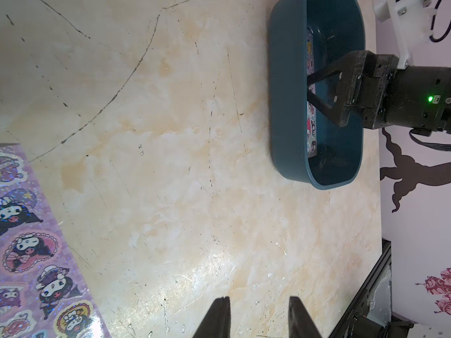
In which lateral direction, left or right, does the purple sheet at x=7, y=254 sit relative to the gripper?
left
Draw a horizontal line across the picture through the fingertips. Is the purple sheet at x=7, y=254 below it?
no
